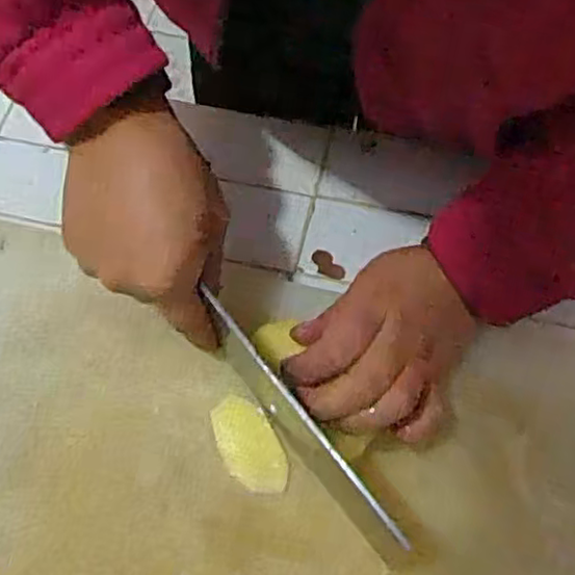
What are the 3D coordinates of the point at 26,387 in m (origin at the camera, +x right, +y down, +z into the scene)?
(-0.157, 0.060, 0.429)

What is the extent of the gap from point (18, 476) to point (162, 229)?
0.179m

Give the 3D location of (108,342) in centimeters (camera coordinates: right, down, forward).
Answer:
(-10.9, 3.4, 43.4)

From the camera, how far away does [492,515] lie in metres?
0.383

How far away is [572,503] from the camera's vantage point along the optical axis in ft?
1.241

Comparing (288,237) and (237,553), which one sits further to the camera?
(288,237)

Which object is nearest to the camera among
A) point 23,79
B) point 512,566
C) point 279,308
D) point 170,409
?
point 23,79

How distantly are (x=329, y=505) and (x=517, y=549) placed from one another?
0.104 metres

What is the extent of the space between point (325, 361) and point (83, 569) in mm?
174

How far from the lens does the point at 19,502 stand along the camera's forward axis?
40.0 centimetres

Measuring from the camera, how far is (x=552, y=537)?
1.223ft

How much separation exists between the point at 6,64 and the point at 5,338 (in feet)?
0.623

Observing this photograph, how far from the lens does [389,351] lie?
351 mm

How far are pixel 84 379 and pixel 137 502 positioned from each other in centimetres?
8.2

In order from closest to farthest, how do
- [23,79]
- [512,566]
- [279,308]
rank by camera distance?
[23,79] → [512,566] → [279,308]

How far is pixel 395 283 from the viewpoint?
36.8cm

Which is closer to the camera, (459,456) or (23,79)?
(23,79)

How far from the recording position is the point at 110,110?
0.318m

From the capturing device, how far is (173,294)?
1.108ft

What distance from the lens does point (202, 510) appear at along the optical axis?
1.278 ft

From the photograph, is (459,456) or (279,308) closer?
(459,456)

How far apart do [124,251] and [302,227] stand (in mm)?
167

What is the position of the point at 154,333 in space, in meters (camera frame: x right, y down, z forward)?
(-0.081, 0.028, 0.430)
